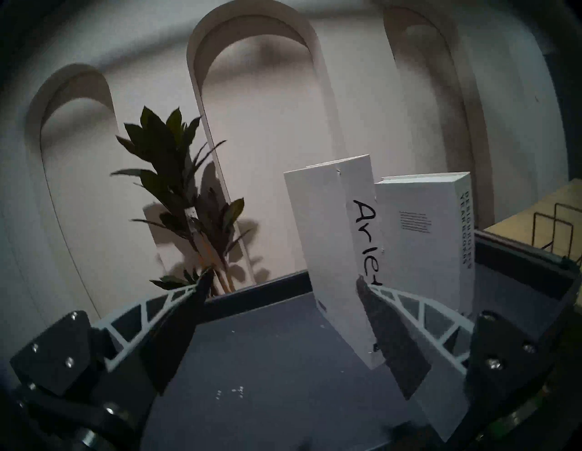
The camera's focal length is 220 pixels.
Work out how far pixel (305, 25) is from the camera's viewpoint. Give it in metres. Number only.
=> 1.22
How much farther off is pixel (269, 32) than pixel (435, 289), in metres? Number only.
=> 1.01
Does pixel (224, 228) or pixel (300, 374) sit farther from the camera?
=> pixel (224, 228)
